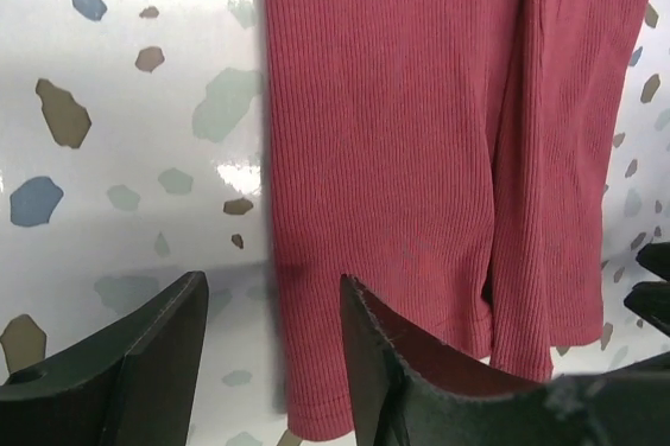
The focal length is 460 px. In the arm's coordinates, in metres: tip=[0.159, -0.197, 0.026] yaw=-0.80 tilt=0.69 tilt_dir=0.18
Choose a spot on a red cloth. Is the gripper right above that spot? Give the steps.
Red cloth: at (449, 53)
Going straight down, the gripper lands at: (252, 262)
Gap right in the picture ≈ 0.077 m
Gap up in the picture ≈ 0.072 m
Picture right, in the arm's axes = (cos(yaw), sin(yaw)) = (cos(-0.80), sin(-0.80)) = (0.697, -0.717)
Picture up, in the arm's axes = (-sin(yaw), cos(yaw)) = (0.717, 0.697)
Move = gap right * picture right + gap up * picture up = 0.077 * (0.697, -0.717) + 0.072 * (0.717, 0.697) = (0.105, -0.005) m
Target = tip + move = (0.159, -0.197) + (0.105, -0.005) = (0.264, -0.202) m
Length of the move = sqrt(0.105^2 + (-0.005)^2) = 0.105 m
Lined up (within 0.02 m)? 0.105 >= 0.02, so no
